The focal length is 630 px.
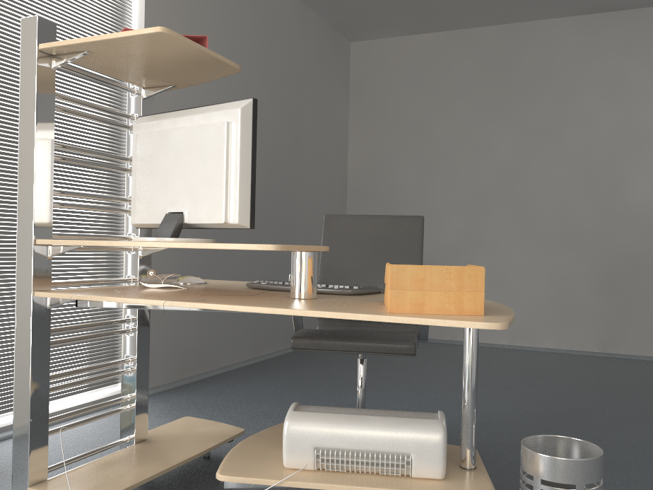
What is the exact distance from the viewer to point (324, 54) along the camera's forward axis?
586cm

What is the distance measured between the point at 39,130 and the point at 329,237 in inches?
55.9

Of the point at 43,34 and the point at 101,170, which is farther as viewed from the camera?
the point at 101,170

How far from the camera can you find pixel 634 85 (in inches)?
211

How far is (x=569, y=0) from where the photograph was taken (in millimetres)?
5224

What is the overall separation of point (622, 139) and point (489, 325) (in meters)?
4.73

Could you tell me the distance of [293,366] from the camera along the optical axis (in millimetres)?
4630

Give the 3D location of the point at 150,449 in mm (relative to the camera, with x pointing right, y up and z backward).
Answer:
(-640, -741, -2271)

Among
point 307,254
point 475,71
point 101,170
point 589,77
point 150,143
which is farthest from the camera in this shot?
point 475,71

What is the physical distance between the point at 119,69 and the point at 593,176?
4541mm

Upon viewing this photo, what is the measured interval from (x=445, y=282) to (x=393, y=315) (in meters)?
0.15

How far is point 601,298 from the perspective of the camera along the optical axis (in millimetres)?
5436

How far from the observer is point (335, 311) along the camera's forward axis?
1.51m

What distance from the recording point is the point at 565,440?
1755 mm

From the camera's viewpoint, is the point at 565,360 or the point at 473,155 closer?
the point at 565,360

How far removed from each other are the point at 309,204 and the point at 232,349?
65.5 inches

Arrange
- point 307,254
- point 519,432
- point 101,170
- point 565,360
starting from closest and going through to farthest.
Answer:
1. point 307,254
2. point 519,432
3. point 101,170
4. point 565,360

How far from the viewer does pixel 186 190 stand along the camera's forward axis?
189cm

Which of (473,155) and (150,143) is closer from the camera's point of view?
(150,143)

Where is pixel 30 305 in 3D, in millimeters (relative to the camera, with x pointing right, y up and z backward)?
(-897, -184, -1907)

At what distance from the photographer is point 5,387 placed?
289 cm

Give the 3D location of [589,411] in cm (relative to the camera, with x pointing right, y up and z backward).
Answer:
(148, -94, -350)

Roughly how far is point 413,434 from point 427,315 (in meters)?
0.37
